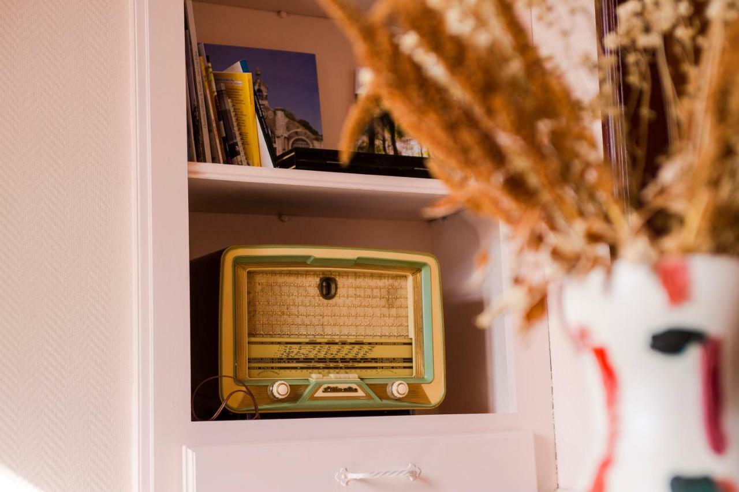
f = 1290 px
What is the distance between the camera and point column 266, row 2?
267 cm.

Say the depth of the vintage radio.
233 cm.

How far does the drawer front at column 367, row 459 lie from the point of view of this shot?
219 cm.

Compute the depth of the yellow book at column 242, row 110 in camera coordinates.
240 cm.

